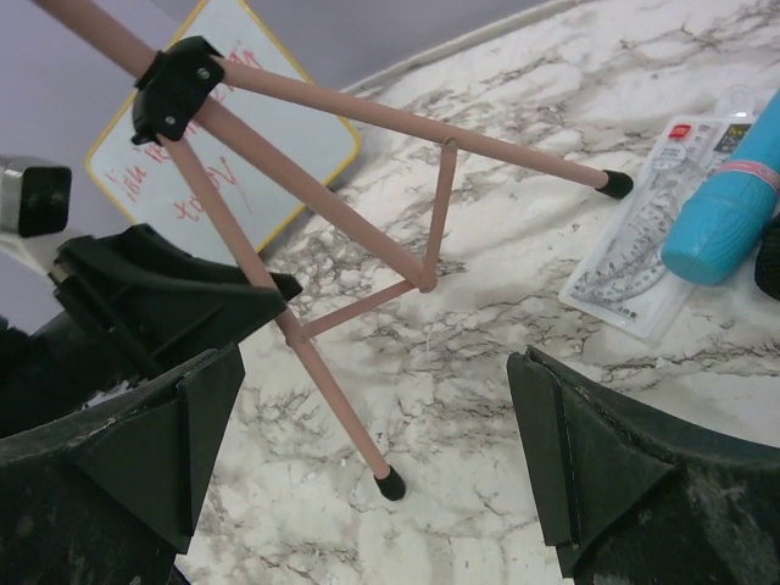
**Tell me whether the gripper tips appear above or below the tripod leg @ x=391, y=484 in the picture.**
above

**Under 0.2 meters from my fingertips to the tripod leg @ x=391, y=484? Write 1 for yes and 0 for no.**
0

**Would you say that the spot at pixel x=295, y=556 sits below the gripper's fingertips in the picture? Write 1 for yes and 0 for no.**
1

